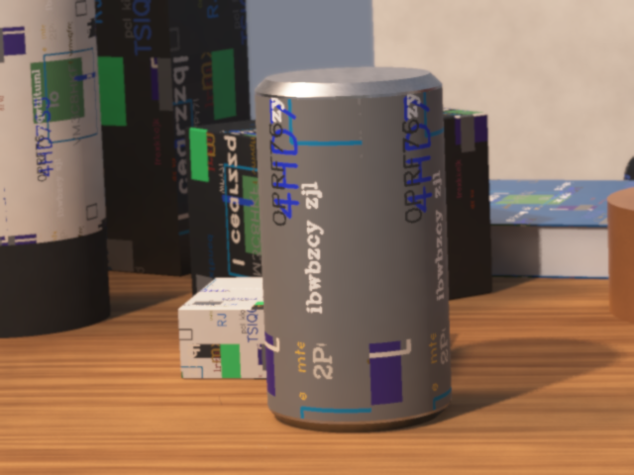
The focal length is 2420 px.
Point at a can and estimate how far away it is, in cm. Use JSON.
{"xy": [354, 247], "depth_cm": 82.7}
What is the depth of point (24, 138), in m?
1.020
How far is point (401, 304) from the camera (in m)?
0.834
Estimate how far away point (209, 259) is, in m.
1.060
